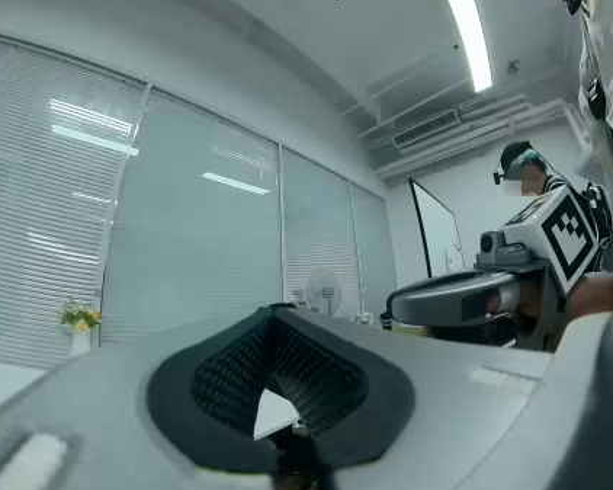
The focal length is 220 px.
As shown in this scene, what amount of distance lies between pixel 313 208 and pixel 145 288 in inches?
55.45

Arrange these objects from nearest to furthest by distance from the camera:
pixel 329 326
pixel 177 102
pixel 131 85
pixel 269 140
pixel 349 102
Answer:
1. pixel 329 326
2. pixel 131 85
3. pixel 177 102
4. pixel 269 140
5. pixel 349 102

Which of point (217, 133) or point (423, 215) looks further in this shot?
point (217, 133)

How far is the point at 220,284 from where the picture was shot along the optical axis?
1.17 m

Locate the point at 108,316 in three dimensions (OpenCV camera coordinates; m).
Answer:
(-0.841, 0.357, 0.724)

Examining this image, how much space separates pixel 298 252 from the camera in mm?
1663

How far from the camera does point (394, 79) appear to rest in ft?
7.11

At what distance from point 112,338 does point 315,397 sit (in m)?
1.12

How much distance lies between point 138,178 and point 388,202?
127.11 inches

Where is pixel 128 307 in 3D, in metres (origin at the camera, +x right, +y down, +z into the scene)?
(-0.787, 0.322, 0.802)

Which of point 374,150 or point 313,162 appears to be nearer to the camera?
point 313,162

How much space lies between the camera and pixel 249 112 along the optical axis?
1.48m

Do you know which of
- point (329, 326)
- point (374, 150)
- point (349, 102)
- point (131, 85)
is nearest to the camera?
point (329, 326)

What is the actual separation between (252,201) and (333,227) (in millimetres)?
911

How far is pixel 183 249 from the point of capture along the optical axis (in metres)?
1.04

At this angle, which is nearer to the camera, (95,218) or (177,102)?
(95,218)

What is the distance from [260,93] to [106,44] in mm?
1287

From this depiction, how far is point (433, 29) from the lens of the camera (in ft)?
4.92

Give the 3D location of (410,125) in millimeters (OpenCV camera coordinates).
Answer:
(1404, -1476, 2514)

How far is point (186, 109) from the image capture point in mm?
1108

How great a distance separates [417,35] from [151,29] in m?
2.51

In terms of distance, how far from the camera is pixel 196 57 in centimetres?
114.6

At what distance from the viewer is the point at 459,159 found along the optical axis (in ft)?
9.21
